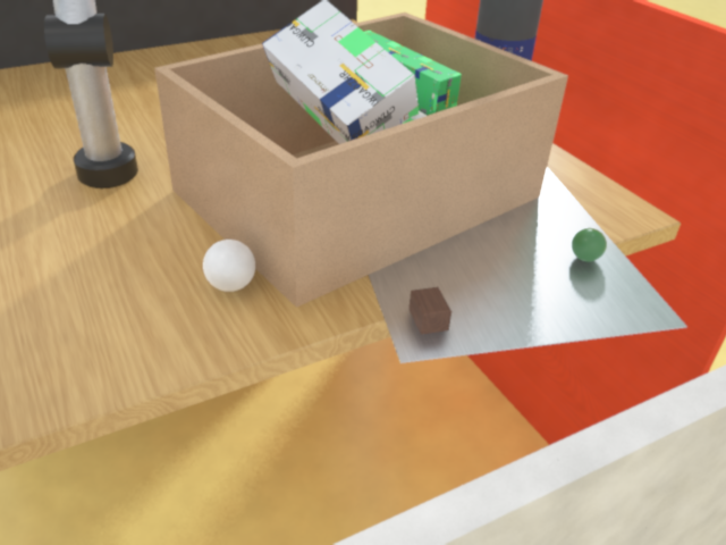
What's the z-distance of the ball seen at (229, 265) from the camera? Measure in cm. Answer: 71.9 cm
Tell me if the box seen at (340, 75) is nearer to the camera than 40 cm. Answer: no
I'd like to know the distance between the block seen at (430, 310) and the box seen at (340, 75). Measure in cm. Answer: 28.0 cm
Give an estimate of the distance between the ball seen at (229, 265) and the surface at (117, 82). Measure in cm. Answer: 66.1 cm
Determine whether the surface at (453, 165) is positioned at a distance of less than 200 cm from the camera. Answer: yes
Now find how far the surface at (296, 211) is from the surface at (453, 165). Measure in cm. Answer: 21.5 cm
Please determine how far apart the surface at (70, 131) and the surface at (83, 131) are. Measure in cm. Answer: 19.1 cm
